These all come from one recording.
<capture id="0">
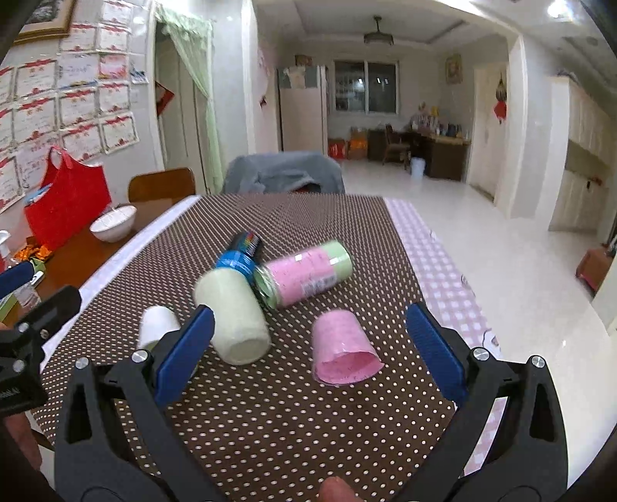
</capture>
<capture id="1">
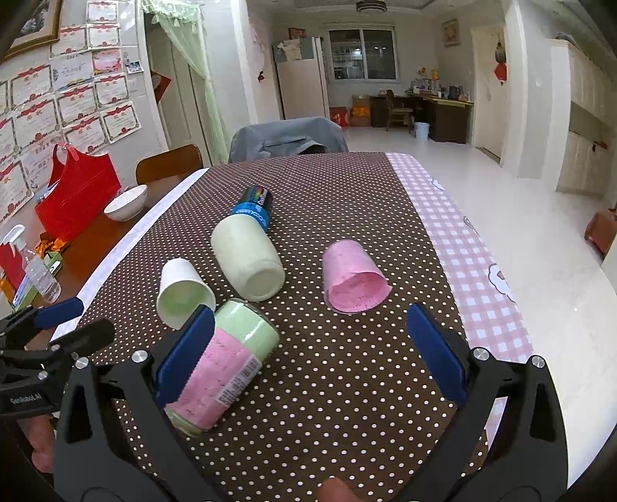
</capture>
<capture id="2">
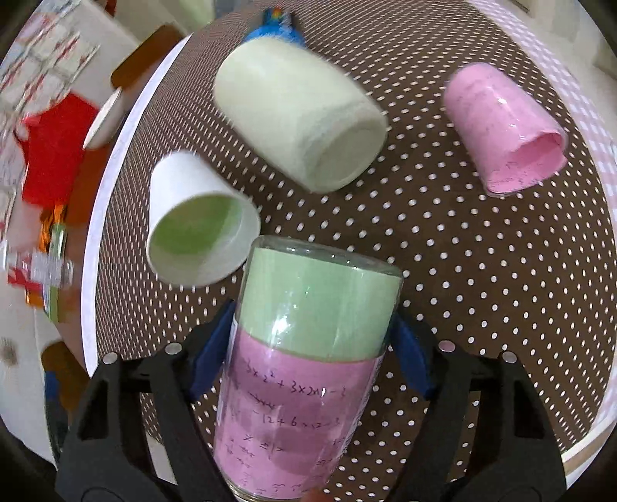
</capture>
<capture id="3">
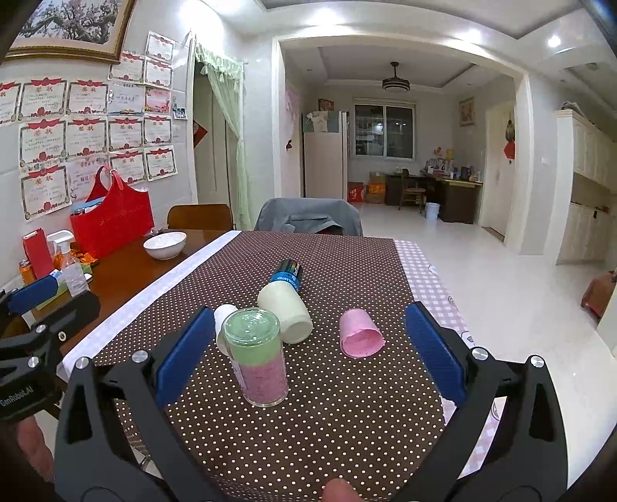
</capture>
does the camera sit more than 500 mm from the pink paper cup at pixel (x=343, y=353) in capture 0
No.

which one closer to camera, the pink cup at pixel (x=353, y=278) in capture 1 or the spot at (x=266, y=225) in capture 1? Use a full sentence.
Of the pink cup at pixel (x=353, y=278) in capture 1 and the spot at (x=266, y=225) in capture 1, the one in front from the camera's view is the pink cup at pixel (x=353, y=278) in capture 1.

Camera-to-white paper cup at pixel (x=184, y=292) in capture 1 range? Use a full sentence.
Relative to the camera, the white paper cup at pixel (x=184, y=292) in capture 1 sits at a depth of 260 mm.

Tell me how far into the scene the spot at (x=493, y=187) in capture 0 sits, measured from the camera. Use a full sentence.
The image puts the spot at (x=493, y=187) in capture 0 at a depth of 2819 mm.

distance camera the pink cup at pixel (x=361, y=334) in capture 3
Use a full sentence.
The pink cup at pixel (x=361, y=334) in capture 3 has a depth from the camera of 347 mm.

